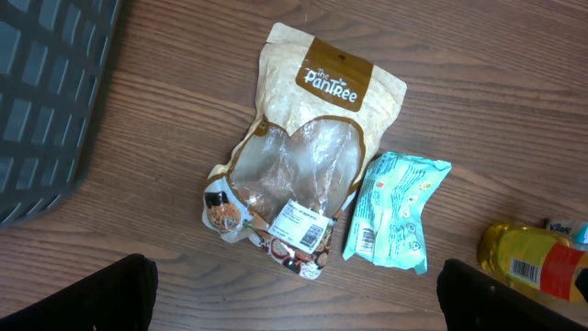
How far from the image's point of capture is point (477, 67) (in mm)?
331

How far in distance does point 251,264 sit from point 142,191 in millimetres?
132

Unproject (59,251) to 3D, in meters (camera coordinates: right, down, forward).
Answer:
(-0.232, 0.084, 0.291)

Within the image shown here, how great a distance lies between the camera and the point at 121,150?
29.8cm

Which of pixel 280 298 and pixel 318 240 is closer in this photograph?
pixel 318 240

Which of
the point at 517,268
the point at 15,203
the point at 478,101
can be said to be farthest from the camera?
the point at 478,101

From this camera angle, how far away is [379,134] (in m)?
0.308

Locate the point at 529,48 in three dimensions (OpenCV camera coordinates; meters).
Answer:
(0.268, -0.135, 0.337)

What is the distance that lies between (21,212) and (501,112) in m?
0.456

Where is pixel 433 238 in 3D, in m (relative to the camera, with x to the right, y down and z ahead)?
(0.150, 0.079, 0.323)

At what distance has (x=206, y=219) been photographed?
285 mm

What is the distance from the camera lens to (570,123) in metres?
0.339

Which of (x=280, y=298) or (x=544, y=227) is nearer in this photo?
(x=280, y=298)

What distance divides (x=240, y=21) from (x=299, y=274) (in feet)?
0.873

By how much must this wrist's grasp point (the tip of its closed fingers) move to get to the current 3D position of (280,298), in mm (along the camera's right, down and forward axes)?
(-14, 103, 213)

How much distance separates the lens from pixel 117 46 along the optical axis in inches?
11.37

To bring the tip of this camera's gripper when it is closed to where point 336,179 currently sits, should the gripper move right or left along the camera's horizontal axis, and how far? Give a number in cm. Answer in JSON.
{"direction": "right", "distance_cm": 4.2}

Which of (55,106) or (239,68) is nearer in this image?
(55,106)

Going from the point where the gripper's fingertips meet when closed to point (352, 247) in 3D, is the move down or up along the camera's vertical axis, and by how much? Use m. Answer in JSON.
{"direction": "down", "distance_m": 0.048}

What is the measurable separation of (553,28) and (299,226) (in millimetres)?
369

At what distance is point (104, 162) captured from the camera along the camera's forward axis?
0.971 feet

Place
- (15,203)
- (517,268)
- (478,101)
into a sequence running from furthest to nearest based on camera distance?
(478,101) > (517,268) > (15,203)

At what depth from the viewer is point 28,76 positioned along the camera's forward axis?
0.177 metres

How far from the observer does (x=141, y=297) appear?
0.303 ft

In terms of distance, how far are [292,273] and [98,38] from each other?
0.276 meters

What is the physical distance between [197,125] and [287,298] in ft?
0.658

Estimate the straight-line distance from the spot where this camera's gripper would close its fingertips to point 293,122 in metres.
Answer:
0.195
